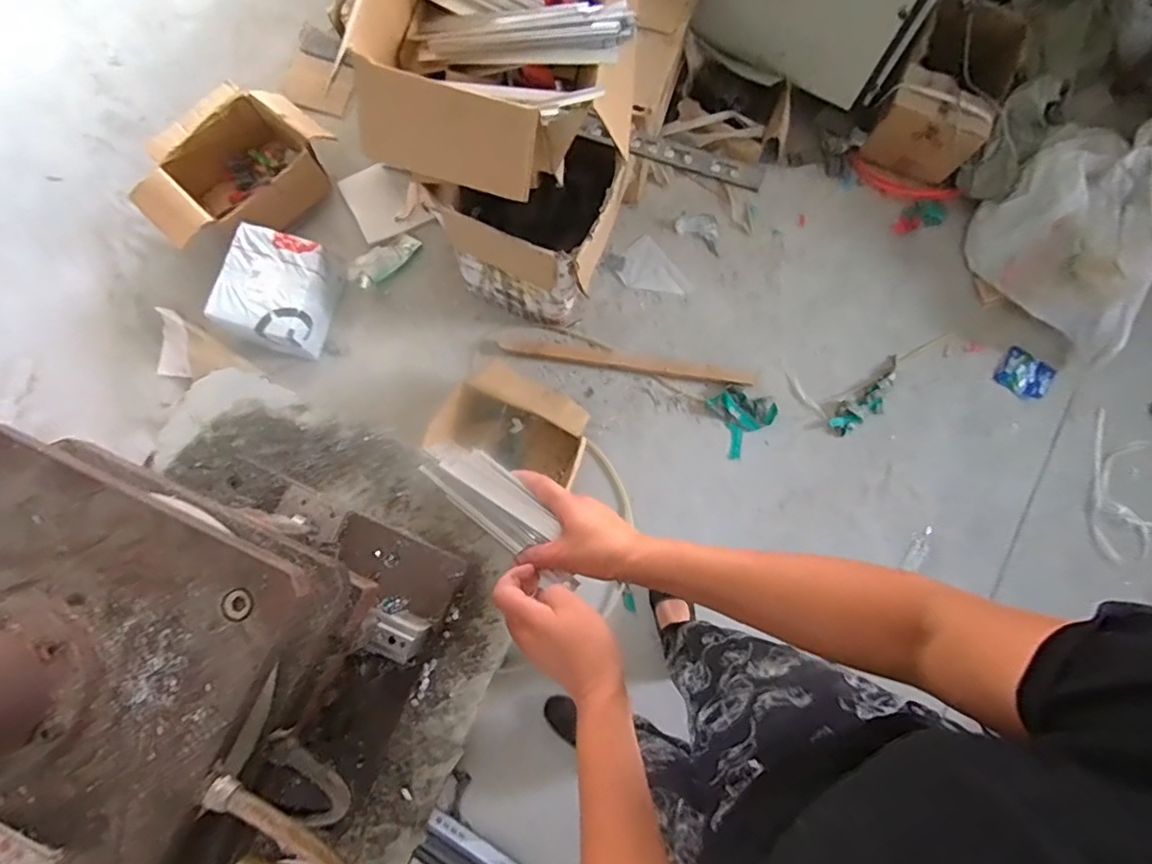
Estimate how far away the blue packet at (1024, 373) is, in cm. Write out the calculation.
Endpoints: (1000, 361), (1049, 390)
Actual size ≈ 14.6 cm
Size in pixels = sqrt((1049 - 1000)^2 + (390 - 361)^2) = 57 px
Focal length ≈ 570 px
Depth = focal length * actual size / size in pixels = 570 * 14.6 / 57 = 146.0 cm
